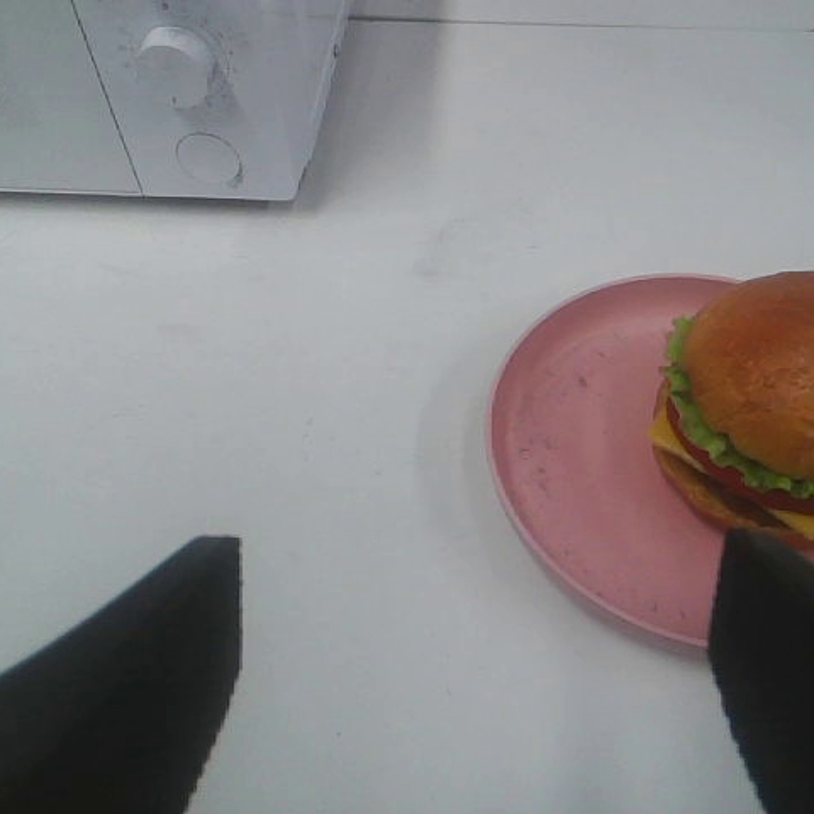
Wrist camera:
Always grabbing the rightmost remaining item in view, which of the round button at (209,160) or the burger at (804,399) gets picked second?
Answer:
The round button.
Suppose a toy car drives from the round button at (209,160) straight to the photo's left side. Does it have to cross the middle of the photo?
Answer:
No.
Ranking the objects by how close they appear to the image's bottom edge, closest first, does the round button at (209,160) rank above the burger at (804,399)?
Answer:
No.
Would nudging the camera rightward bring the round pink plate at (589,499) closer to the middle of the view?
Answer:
Yes.
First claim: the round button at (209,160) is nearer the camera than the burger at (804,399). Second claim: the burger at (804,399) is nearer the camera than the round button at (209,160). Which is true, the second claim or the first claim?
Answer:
The second claim.
